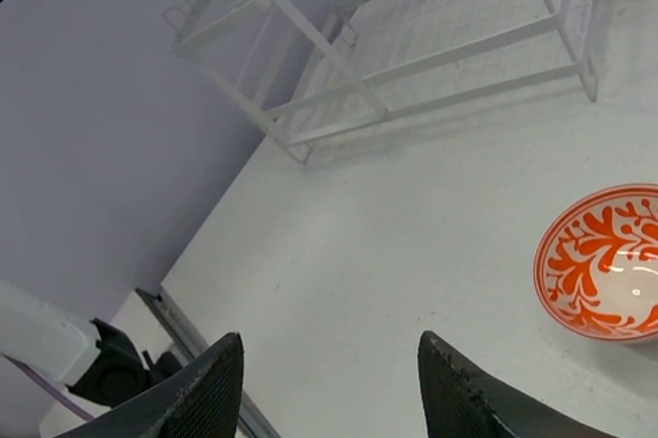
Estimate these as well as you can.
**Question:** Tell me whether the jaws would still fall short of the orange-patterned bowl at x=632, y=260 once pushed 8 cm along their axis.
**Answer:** yes

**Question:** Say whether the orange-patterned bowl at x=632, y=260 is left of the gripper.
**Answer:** no

